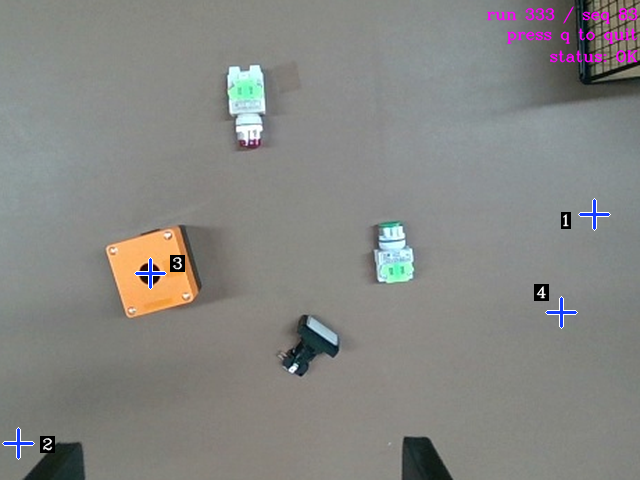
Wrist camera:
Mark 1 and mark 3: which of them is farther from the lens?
Mark 1.
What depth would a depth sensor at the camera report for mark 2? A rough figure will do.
Roughly 24 inches.
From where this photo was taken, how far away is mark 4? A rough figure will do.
Roughly 25 inches.
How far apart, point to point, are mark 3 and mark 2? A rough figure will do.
Roughly 11 inches.
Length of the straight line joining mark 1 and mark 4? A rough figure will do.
Roughly 5 inches.
